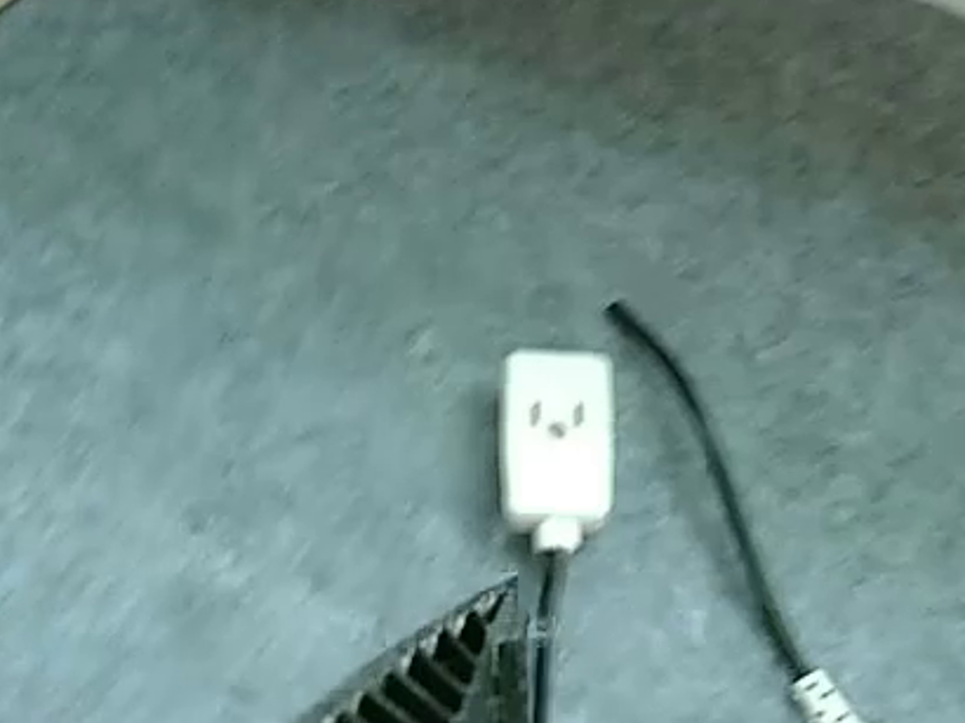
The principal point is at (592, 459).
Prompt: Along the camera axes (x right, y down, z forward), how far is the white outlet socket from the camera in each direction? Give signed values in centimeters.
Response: (-1.1, -0.5, 28.5)

